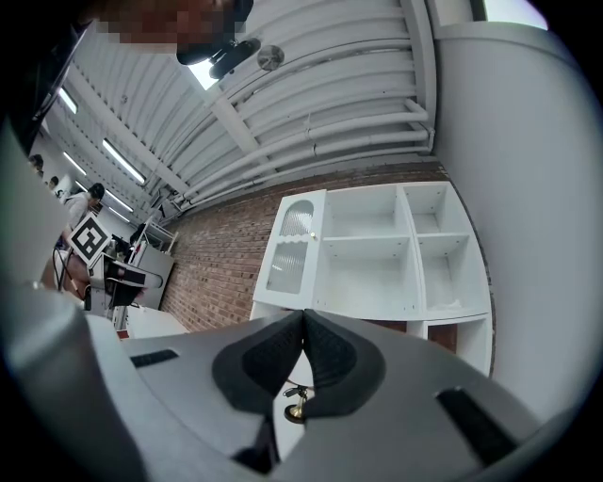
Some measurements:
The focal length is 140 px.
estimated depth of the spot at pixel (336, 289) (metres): 0.76
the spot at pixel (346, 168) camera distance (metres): 1.34
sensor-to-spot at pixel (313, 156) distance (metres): 1.23
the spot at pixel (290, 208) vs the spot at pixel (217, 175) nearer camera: spot at pixel (290, 208)
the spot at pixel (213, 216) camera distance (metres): 1.97
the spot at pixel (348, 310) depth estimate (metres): 0.68
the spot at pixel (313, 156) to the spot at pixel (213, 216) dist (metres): 1.72
